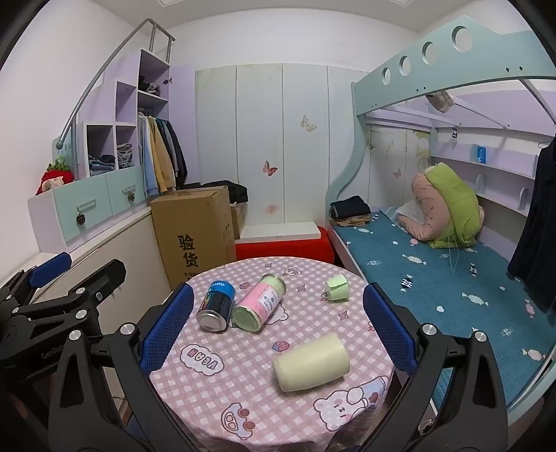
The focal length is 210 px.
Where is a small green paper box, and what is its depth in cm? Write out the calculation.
Position in the image: (336, 287)
Edge pixels: (324, 289), (349, 286)
Size in pixels = sqrt((349 - 324)^2 + (289 - 286)^2) = 25 px
Actual size: about 5.7 cm
Distance from the camera = focal length * actual size / size in pixels = 210 * 5.7 / 25 = 47.9 cm
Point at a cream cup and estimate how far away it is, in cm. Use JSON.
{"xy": [311, 363], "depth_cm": 25.9}
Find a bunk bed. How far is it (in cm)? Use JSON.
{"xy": [433, 270], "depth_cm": 97.8}
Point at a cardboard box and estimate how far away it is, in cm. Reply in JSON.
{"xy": [195, 229], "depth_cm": 120.4}
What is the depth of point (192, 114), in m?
1.568
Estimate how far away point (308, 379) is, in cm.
24.9
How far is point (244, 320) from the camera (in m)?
0.399
